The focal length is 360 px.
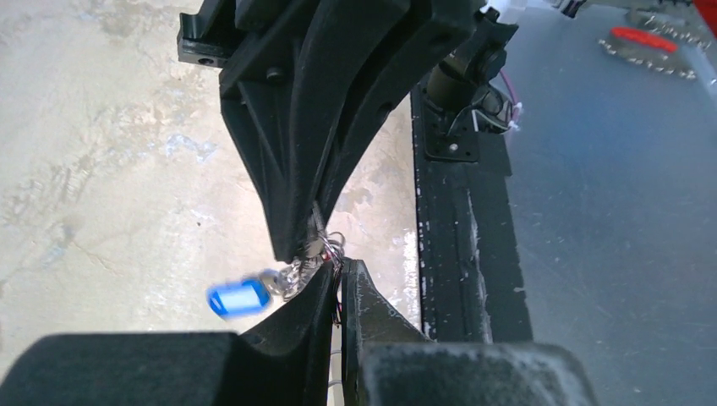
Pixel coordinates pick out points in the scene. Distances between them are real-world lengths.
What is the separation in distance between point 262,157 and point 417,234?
27.2 centimetres

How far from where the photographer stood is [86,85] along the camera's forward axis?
0.436 metres

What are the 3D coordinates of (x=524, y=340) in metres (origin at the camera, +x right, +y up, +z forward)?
(0.160, -0.134, 0.361)

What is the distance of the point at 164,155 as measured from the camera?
406mm

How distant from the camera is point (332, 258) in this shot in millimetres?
158

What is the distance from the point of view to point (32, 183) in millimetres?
369

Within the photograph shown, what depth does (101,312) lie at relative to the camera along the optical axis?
32.4cm

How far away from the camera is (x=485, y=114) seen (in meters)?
0.478

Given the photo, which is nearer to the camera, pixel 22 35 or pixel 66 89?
pixel 66 89

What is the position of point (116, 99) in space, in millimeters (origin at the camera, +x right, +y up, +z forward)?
(-298, 128, 432)

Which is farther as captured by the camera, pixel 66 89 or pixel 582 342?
pixel 66 89

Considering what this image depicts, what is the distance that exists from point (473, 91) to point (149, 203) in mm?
385

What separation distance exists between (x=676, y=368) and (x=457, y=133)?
344 millimetres

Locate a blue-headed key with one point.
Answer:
(238, 299)

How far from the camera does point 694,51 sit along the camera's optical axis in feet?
2.102

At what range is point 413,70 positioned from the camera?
0.122m

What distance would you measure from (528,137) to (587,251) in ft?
0.547

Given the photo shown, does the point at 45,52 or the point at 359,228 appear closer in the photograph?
the point at 359,228
